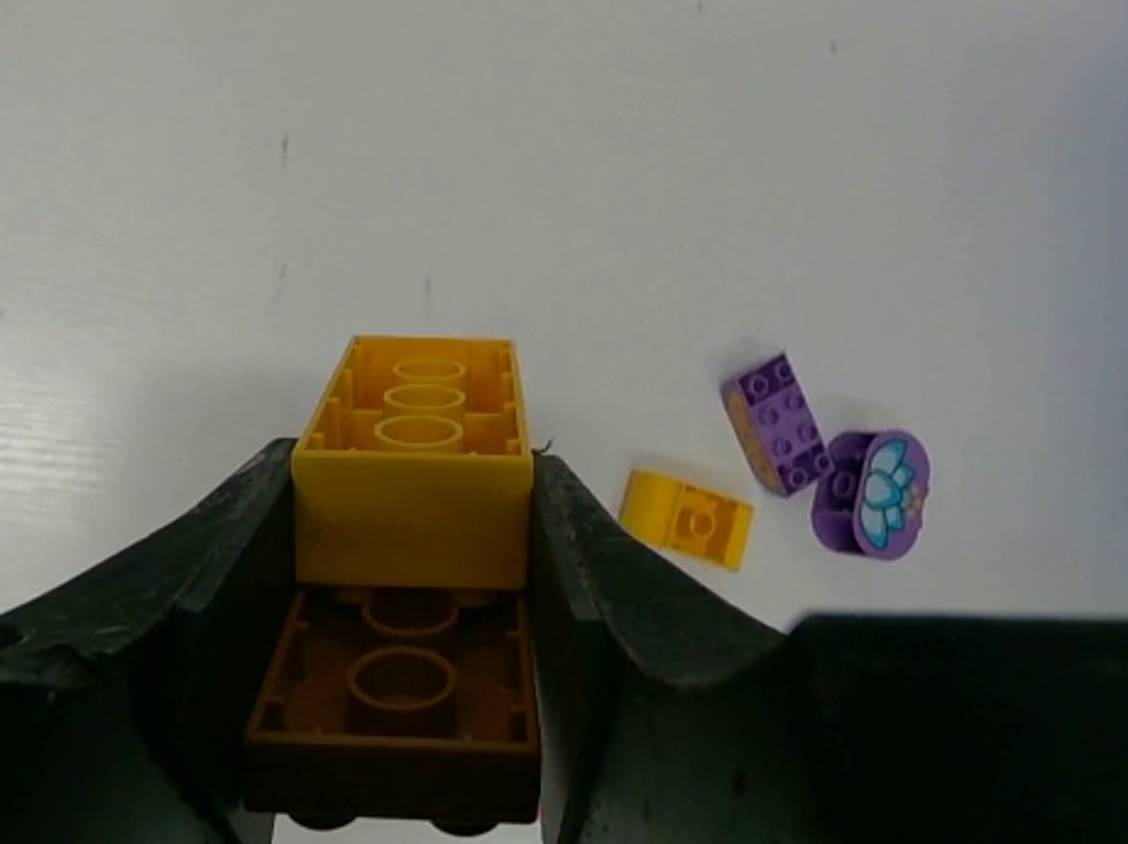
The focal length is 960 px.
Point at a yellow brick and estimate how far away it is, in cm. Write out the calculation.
Position in the image: (409, 463)
Edge pixels: (294, 461), (529, 465)
Apparent size = √((529 - 294)² + (465 - 461)²) = 235 px
Physical size ≈ 3.1 cm
Depth = focal length × physical size / apparent size = 960 × 3.1 / 235 = 12.7 cm
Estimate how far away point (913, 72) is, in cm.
52.2
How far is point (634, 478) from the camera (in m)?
0.444
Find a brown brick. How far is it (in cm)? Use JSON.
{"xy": [397, 705], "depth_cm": 10.8}
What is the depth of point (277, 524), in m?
0.119
